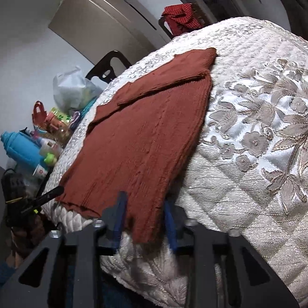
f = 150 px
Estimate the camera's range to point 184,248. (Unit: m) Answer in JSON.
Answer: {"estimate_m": 0.066}
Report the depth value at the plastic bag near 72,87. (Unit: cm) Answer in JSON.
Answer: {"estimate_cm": 84.7}
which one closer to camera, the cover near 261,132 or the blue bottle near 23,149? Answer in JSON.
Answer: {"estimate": "cover"}
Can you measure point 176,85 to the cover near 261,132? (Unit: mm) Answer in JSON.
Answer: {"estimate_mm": 164}
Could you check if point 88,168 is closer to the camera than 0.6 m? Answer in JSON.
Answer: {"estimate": true}
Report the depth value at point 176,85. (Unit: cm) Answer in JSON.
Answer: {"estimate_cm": 22.2}
